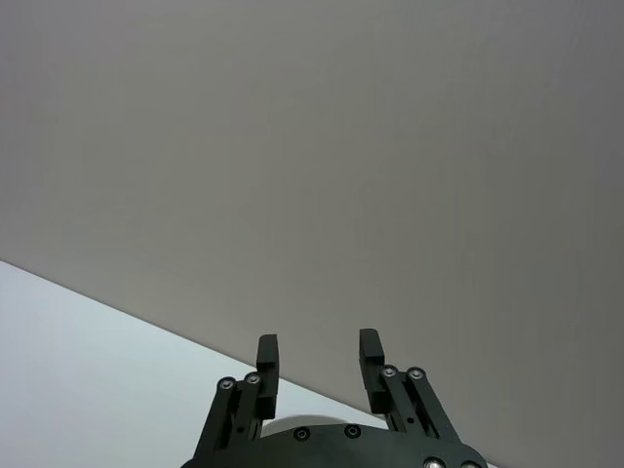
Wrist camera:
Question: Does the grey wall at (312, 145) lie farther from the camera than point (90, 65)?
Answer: no

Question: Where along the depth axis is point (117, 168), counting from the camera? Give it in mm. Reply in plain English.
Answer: Measured from the camera, point (117, 168) is 438 millimeters away.

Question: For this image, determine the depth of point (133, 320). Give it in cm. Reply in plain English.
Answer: From where the picture was taken, point (133, 320) is about 46.0 centimeters away.

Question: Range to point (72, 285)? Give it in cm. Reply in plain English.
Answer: Point (72, 285) sits 52.8 centimeters from the camera.

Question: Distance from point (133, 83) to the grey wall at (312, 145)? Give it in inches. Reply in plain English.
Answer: The 3D distance between the grey wall at (312, 145) and point (133, 83) comes to 8.4 inches.

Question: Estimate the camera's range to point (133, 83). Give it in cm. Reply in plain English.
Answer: Point (133, 83) appears at a camera distance of 39.9 centimeters.

